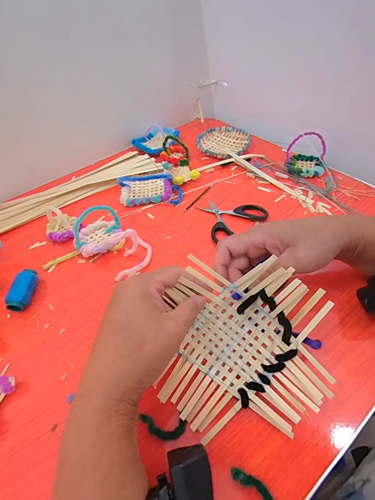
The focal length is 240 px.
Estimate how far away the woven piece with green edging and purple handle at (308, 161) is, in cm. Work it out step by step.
Edges: (306, 132), (306, 178)
True size: about 8.2 cm
Size in the image = 178 - 132 = 46 px
Distance = focal length * true size / size in the image = 240 * 8.2 / 46 = 42.8 cm
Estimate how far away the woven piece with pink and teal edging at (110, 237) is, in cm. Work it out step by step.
Edges: (81, 214), (139, 272)
True size: about 11.8 cm
Size in the image = sqrt((139 - 81)^2 + (272 - 214)^2) = 82 px
Distance = focal length * true size / size in the image = 240 * 11.8 / 82 = 34.5 cm
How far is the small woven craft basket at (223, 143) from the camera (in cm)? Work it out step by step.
Edges: (196, 142), (251, 142)
True size: about 11.7 cm
Size in the image = 251 - 196 = 55 px
Distance = focal length * true size / size in the image = 240 * 11.7 / 55 = 51.1 cm
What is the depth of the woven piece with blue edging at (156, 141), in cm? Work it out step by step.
Edges: (131, 143), (179, 131)
True size: about 10.9 cm
Size in the image = sqrt((179 - 131)^2 + (143 - 131)^2) = 49 px
Distance = focal length * true size / size in the image = 240 * 10.9 / 49 = 53.4 cm
